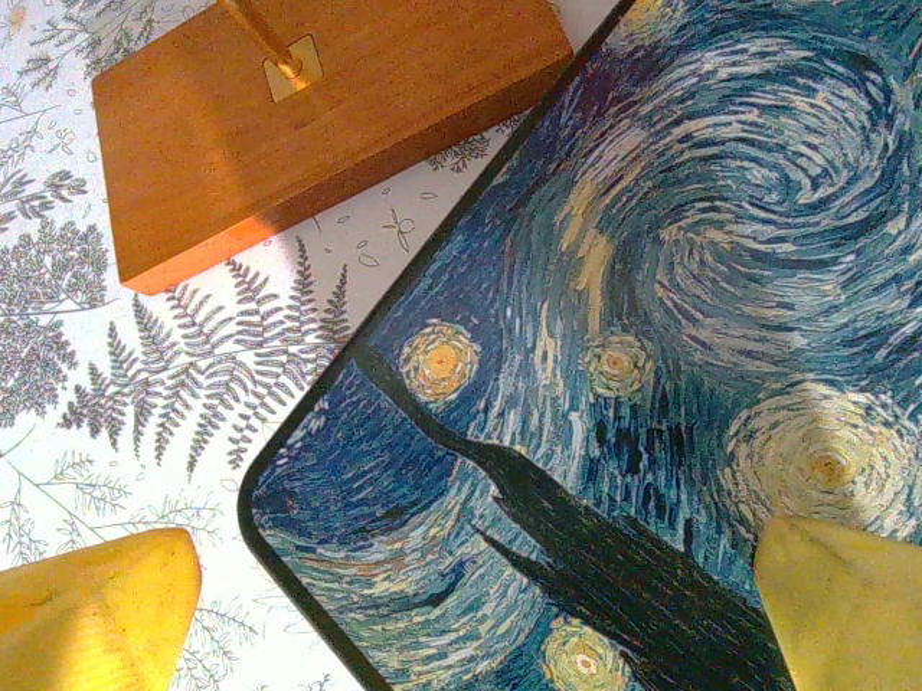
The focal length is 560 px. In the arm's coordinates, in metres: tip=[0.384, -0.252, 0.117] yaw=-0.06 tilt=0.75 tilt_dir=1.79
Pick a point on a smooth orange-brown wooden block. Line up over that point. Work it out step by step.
Smooth orange-brown wooden block: pixel (333, 130)
Spot straight below the gripper: (551, 523)
Error right in the picture ≈ -0.078 m
Error up in the picture ≈ 0.155 m
Picture right, in the arm's axes = (cos(yaw), sin(yaw)) = (cos(-0.06), sin(-0.06)) = (0.998, -0.060)
Picture up, in the arm's axes = (-sin(yaw), cos(yaw)) = (0.060, 0.998)
Move = error right × picture right + error up × picture up = -0.078 × (0.998, -0.060) + 0.155 × (0.060, 0.998) = (-0.069, 0.159) m
New position = tip + move = (0.384, -0.252) + (-0.069, 0.159) = (0.315, -0.093) m
Length of the move = √((-0.069)² + 0.159²) = 0.173 m
Lined up before the move (within 0.02 m)? 0.173 ≥ 0.02, so no
